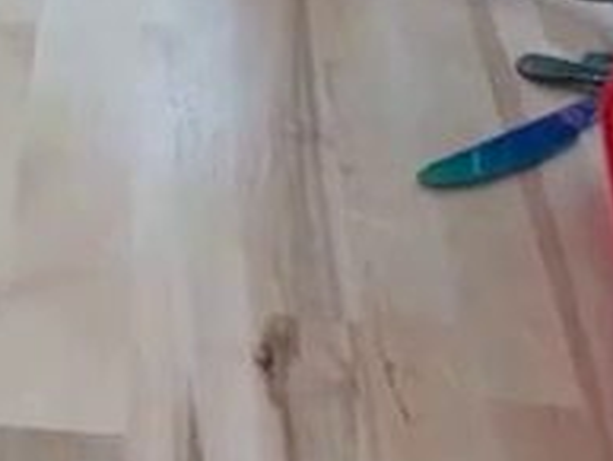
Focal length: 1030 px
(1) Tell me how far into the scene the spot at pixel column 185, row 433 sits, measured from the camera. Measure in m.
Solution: 0.336 m.
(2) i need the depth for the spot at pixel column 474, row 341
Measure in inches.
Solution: 15.7 in.
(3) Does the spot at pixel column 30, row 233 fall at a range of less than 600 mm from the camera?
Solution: Yep.
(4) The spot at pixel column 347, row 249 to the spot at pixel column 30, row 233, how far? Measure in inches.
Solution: 4.8 in.
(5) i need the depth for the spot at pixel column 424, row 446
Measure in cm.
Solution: 35.7 cm.
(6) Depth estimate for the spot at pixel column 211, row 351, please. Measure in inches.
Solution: 14.3 in.
